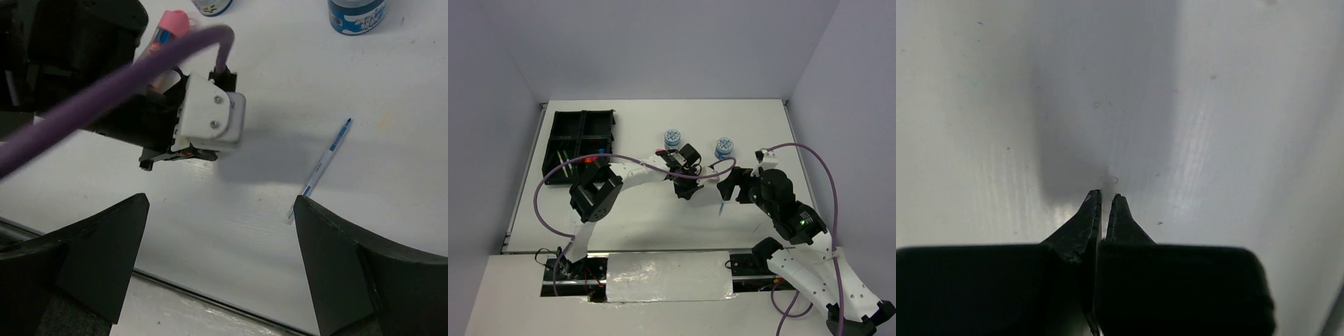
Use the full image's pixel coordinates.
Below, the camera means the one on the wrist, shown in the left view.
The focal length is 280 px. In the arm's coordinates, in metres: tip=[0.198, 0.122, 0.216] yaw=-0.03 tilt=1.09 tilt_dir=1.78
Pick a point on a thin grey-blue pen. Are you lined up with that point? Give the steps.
Thin grey-blue pen: at (322, 167)
Going straight down, the gripper lands at: (295, 207)
Gap right in the picture ≈ 0.035 m
Gap up in the picture ≈ 0.047 m
Picture right, in the arm's axes = (cos(yaw), sin(yaw)) = (cos(-0.03), sin(-0.03)) = (1.000, -0.030)
Picture up, in the arm's axes = (-sin(yaw), cos(yaw)) = (0.030, 1.000)
Move = gap right × picture right + gap up × picture up = 0.035 × (1.000, -0.030) + 0.047 × (0.030, 1.000) = (0.036, 0.046) m
Target = tip + move = (0.198, 0.122) + (0.036, 0.046) = (0.234, 0.168) m
Distance to move = √(0.036² + 0.046²) = 0.058 m
Lined up (within 0.02 m)? 0.058 ≥ 0.02, so no
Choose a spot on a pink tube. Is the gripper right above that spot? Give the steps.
Pink tube: at (166, 32)
Going straight down, the gripper lands at: (295, 207)
Gap right in the picture ≈ -0.168 m
Gap up in the picture ≈ 0.255 m
Picture right, in the arm's axes = (cos(yaw), sin(yaw)) = (cos(-0.03), sin(-0.03)) = (1.000, -0.030)
Picture up, in the arm's axes = (-sin(yaw), cos(yaw)) = (0.030, 1.000)
Move = gap right × picture right + gap up × picture up = -0.168 × (1.000, -0.030) + 0.255 × (0.030, 1.000) = (-0.160, 0.260) m
Target = tip + move = (0.198, 0.122) + (-0.160, 0.260) = (0.038, 0.382) m
Distance to move = √((-0.160)² + 0.260²) = 0.305 m
Lined up (within 0.02 m)? 0.305 ≥ 0.02, so no
